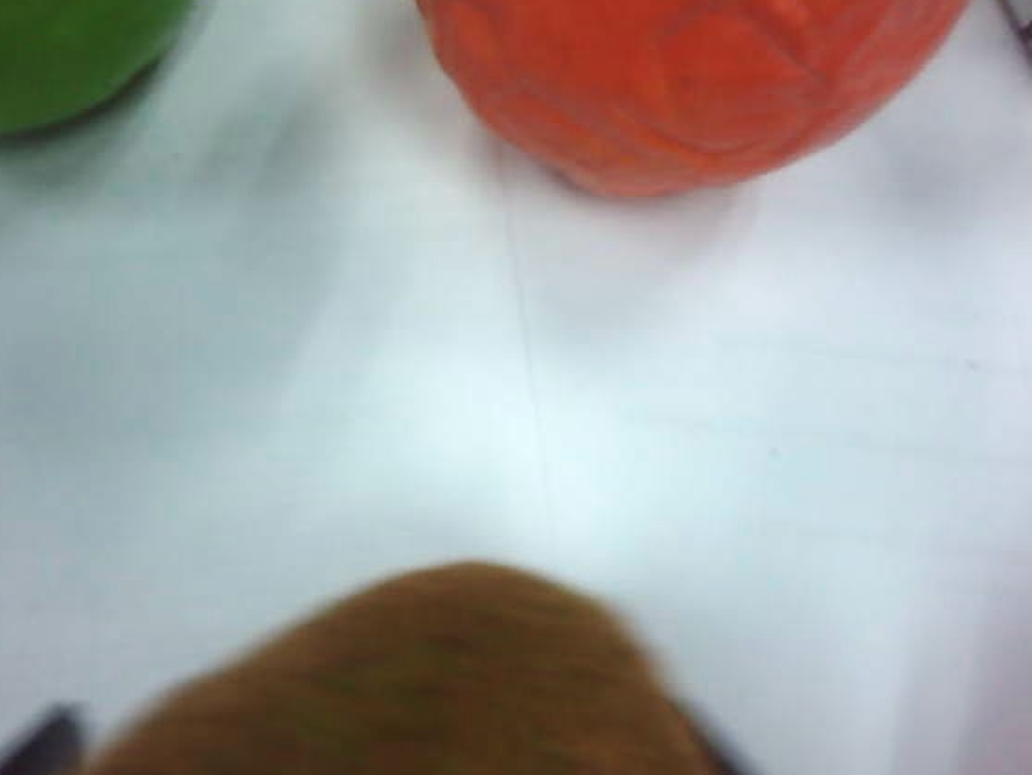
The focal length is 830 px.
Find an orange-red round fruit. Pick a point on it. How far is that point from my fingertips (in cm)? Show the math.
Where the fingertips would meet: at (375, 711), depth ≈ 9.6 cm
Orange-red round fruit: at (683, 57), depth ≈ 9.5 cm
Forward = object depth - fingertip depth = 9.5 - 9.6 = -0.1 cm
Right of the fingertips ≈ 3.5 cm
Down from the fingertips ≈ -7.4 cm
Total distance = √(forward² + right² + down²) = √((-0.1)² + 3.5² + (-7.4)²) = 8.2 cm
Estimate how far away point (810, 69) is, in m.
0.097
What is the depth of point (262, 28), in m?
0.156
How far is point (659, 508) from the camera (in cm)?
12.6
